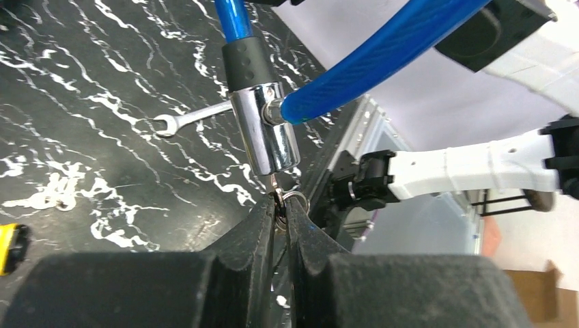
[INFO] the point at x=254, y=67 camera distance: 4.9 in
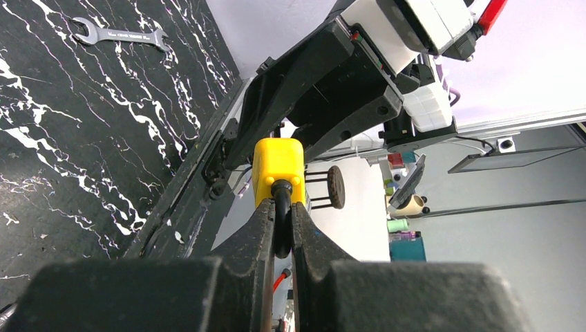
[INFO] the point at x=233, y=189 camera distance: 26.6 in
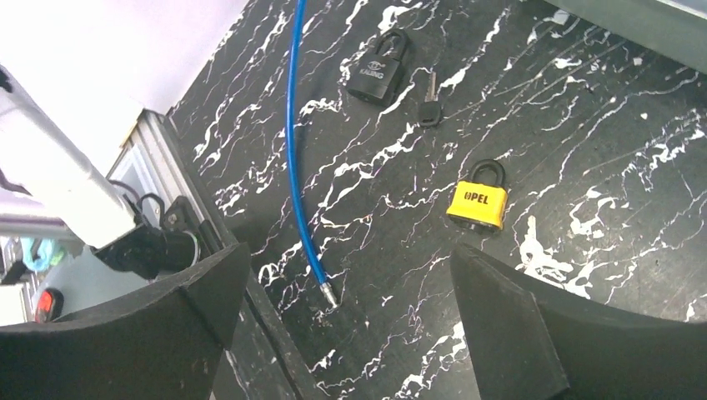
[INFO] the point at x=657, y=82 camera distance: 11.5 in
